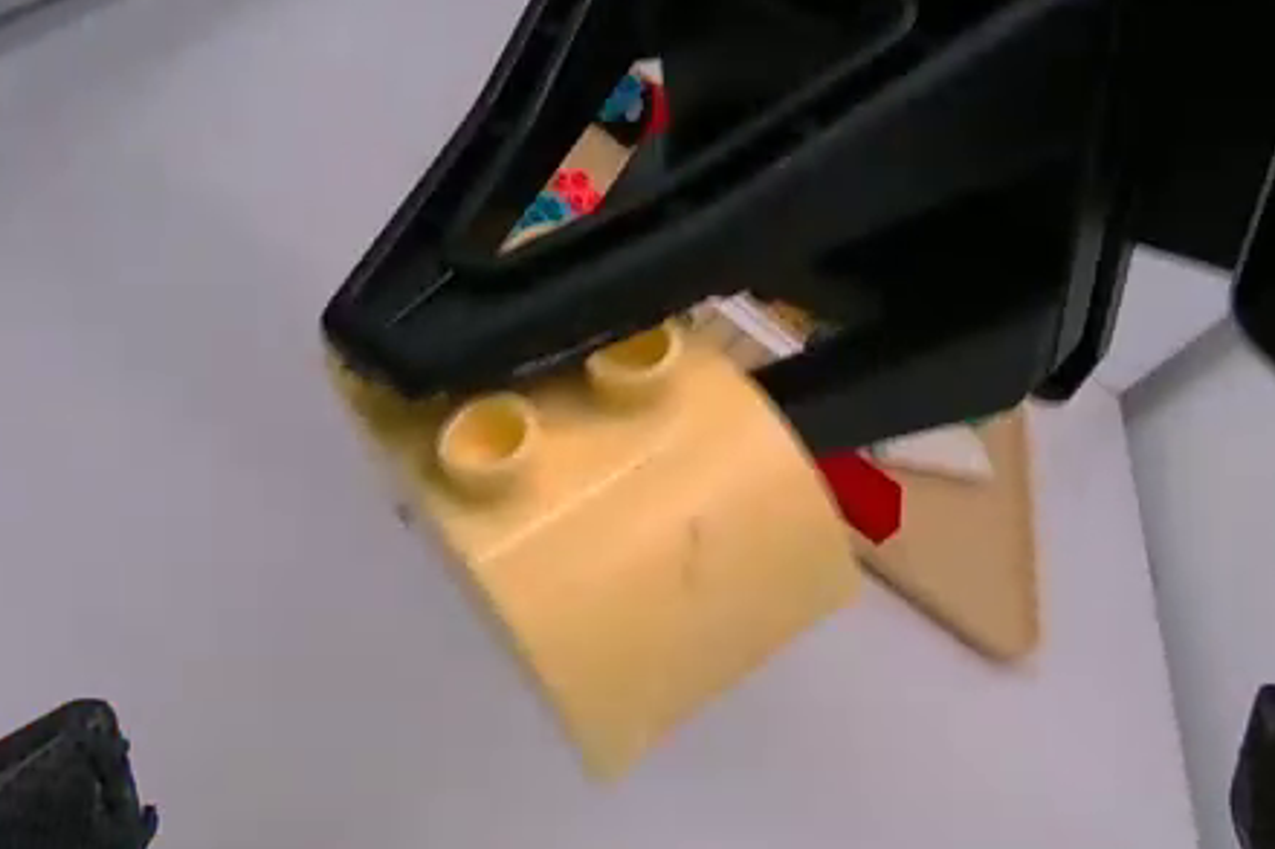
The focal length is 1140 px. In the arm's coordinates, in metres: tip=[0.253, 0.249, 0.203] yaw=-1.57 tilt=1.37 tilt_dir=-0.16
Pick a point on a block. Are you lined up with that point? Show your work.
Block: pixel (665, 549)
Going straight down, the gripper lands at: (638, 794)
Offset right in the picture ≈ -0.007 m (measured in the arm's xy plane; from this camera angle, the point appears right of the landing spot)
Offset up in the picture ≈ 0.015 m
Picture right, in the arm's axes = (cos(yaw), sin(yaw)) = (cos(-1.57), sin(-1.57)) = (0.001, -1.000)
Picture up, in the arm's axes = (-sin(yaw), cos(yaw)) = (1.000, 0.001)
Move = offset right · picture right + offset up · picture up = -0.007 · (0.001, -1.000) + 0.015 · (1.000, 0.001) = (0.015, 0.007) m
Target = tip + move = (0.253, 0.249) + (0.015, 0.007) = (0.268, 0.256) m
Length of the move = √(0.015² + 0.007²) = 0.017 m
Lined up (within 0.02 m)? 0.017 < 0.02, so yes
